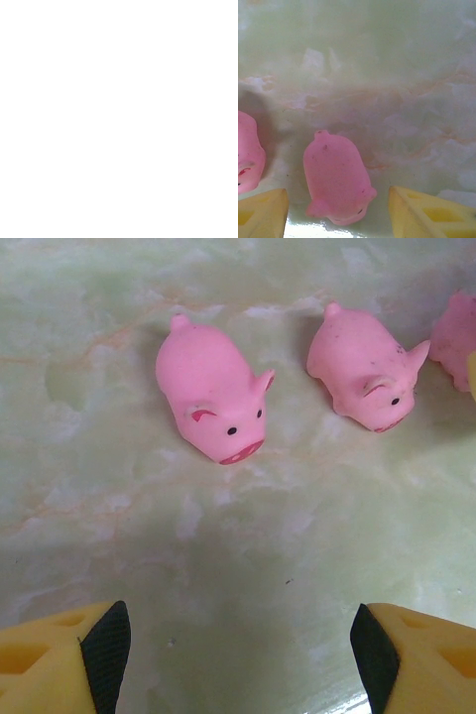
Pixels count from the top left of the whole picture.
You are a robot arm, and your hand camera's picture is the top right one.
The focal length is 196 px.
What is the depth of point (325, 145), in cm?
9.0
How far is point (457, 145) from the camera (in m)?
0.109
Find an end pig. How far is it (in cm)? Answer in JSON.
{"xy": [338, 182], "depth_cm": 8.8}
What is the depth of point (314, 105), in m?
0.117
